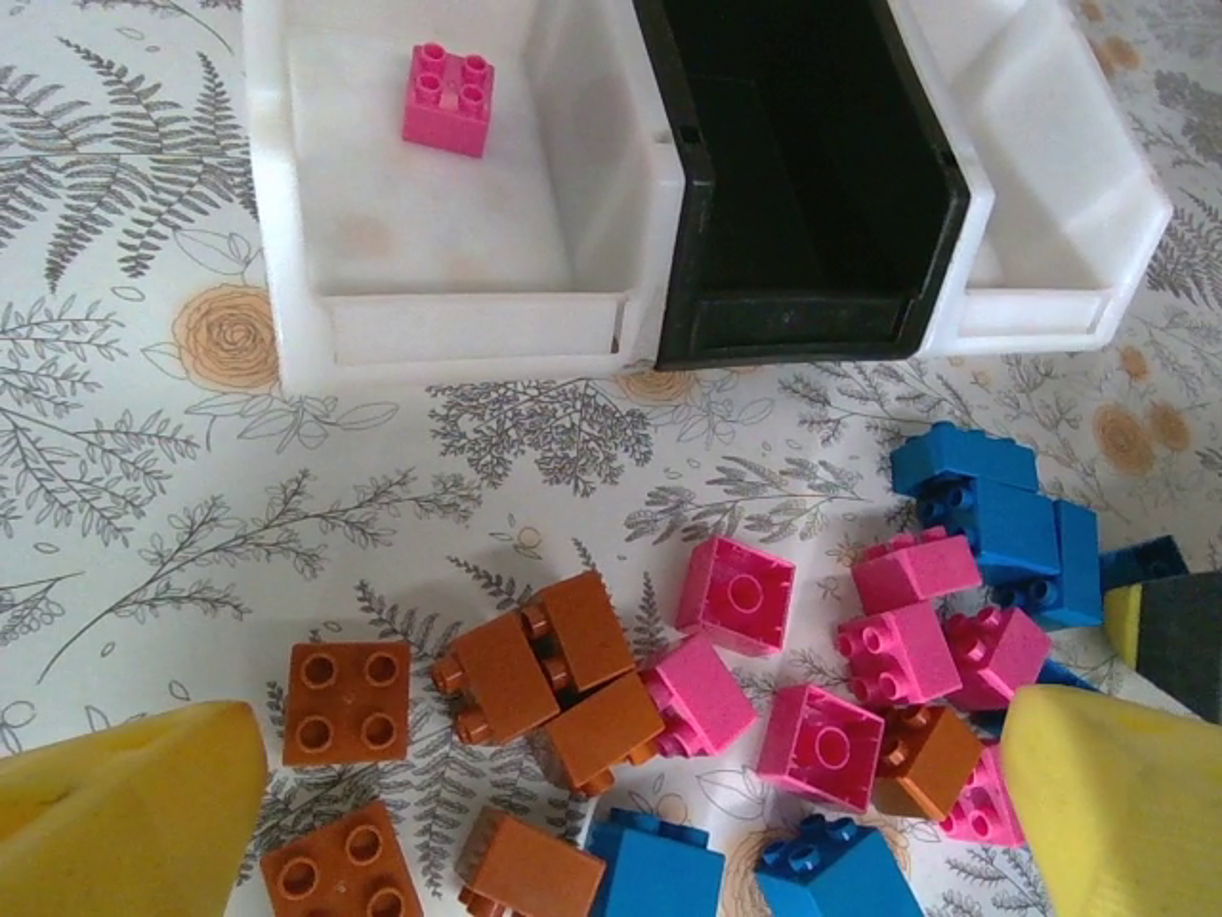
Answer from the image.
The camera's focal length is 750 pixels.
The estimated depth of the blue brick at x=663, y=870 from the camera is 8 in.
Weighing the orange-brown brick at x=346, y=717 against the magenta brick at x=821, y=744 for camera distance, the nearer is the orange-brown brick.
